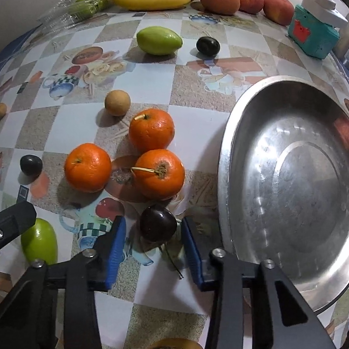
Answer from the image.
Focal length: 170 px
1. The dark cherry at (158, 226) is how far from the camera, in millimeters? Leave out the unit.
119
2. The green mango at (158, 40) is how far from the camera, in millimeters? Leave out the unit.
148
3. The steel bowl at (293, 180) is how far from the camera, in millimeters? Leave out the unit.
124
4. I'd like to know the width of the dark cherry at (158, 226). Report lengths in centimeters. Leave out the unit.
3.0
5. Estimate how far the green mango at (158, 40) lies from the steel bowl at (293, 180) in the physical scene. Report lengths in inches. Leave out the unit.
8.0
